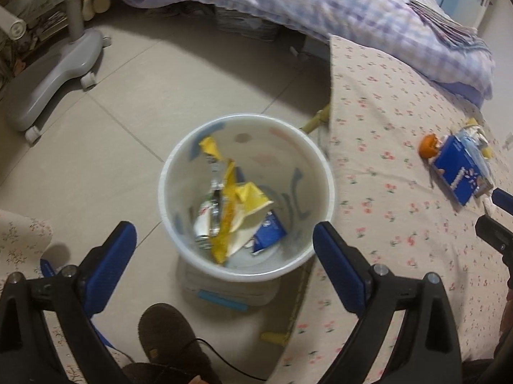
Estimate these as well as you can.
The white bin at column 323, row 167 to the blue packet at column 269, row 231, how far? About 169 mm
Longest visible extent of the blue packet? About 63 mm
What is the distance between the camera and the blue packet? About 348 mm
